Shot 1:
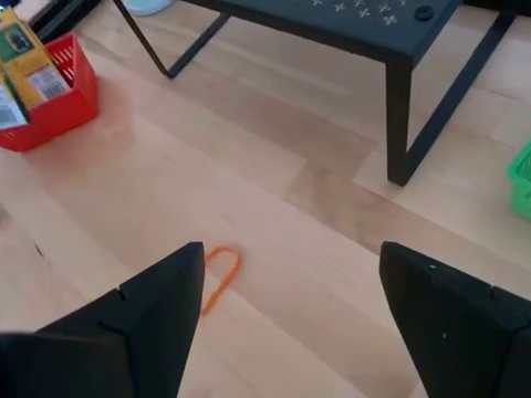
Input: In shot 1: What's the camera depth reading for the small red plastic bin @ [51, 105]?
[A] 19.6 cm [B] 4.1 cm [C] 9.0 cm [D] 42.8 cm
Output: D
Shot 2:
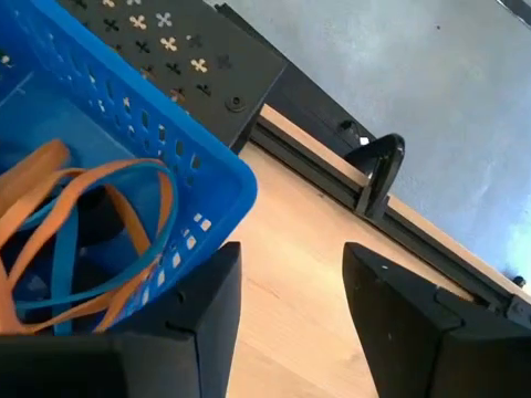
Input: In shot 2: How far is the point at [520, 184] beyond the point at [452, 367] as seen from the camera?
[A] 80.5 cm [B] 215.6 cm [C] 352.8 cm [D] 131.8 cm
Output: D
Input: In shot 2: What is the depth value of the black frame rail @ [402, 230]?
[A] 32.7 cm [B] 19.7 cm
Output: A
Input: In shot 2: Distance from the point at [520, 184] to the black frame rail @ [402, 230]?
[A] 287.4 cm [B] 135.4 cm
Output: B
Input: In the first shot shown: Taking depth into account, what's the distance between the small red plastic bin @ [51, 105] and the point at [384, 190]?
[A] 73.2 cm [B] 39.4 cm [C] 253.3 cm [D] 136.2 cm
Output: B
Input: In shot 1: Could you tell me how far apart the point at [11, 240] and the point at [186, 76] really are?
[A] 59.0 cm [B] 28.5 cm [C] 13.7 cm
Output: B
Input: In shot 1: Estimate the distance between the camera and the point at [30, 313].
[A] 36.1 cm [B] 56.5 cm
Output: A
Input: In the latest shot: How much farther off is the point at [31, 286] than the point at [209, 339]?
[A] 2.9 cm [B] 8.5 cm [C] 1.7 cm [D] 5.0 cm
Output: B
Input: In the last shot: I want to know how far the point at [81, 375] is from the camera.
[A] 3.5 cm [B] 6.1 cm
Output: A
